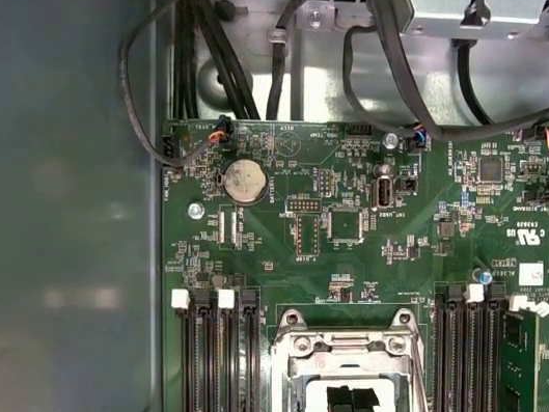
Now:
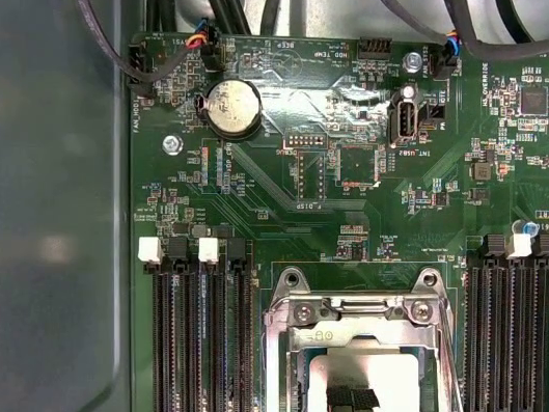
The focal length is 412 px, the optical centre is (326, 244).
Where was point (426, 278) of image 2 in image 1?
[401, 317]
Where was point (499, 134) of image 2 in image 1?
[462, 198]
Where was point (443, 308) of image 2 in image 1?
[415, 341]
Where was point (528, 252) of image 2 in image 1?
[481, 299]
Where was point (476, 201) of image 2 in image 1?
[443, 253]
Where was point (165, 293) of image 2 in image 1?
[191, 331]
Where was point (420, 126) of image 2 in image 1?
[396, 193]
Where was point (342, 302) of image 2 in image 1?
[333, 337]
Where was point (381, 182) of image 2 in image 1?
[365, 238]
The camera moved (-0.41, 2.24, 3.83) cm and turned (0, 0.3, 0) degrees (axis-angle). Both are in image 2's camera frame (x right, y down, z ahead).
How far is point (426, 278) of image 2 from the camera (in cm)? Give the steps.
Match in image 1: (401, 317)
Lens distortion: small
Corrected for the turn = (401, 317) rotated by (0, -0.3, 0) degrees = (399, 317)
Shift in y = 317 - 278 = 39 px
Pixels from centre = 317 - 244 = 73 px
Depth = (focal length · move down - pixels from centre · move ahead) / shift = (412 · 2.24 - 73 · 3.83) / 39 = (922.88 - 279.59) / 39 = 643.29 / 39 = 16.5 cm
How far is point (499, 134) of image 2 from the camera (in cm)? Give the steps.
Match in image 1: (462, 198)
Lens distortion: small
Corrected for the turn = (462, 198) rotated by (0, -0.3, 0) degrees = (460, 198)
Shift in y = 198 - 134 = 64 px
Pixels from centre = 198 - 244 = -46 px
Depth = (focal length · move down - pixels from centre · move ahead) / shift = (412 · 2.24 - (-46) · 3.83) / 64 = (922.88 - (-176.18)) / 64 = 1099.06 / 64 = 17.2 cm
